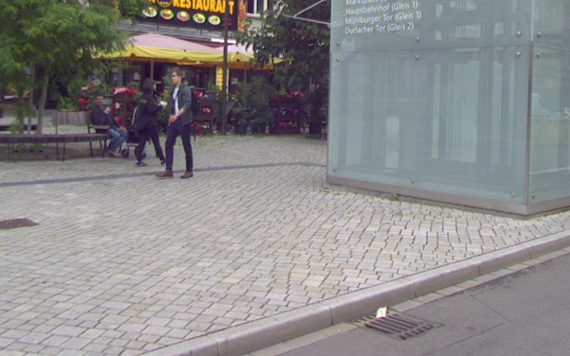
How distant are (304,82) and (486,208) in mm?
11808

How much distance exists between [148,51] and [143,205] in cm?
1230

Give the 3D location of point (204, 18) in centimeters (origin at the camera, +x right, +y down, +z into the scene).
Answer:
(-359, -682, 2784)

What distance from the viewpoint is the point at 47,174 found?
10.6 metres

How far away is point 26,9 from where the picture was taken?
479 inches

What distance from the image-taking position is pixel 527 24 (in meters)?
7.80

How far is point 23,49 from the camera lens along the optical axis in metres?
11.7

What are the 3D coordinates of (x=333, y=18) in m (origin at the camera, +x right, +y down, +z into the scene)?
(0.78, -2.46, 10.03)

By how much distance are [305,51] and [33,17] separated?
30.2 feet

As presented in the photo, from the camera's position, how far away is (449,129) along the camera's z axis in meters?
8.71

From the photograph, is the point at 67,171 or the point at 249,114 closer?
the point at 67,171

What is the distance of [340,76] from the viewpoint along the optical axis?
33.1 ft

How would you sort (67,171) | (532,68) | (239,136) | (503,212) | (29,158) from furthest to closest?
(239,136) → (29,158) → (67,171) → (503,212) → (532,68)

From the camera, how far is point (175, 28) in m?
29.3

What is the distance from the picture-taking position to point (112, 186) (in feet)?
32.5

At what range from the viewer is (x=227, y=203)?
8.81 metres

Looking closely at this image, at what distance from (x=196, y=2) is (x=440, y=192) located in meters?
20.9

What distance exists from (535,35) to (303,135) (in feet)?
43.0

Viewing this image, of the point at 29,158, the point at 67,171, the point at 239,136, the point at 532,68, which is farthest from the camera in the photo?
the point at 239,136

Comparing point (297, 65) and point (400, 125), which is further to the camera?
point (297, 65)

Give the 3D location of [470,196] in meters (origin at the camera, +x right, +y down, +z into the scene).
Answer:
(2.45, 0.22, 8.56)

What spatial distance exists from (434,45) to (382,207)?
7.48ft

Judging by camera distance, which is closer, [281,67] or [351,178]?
[351,178]
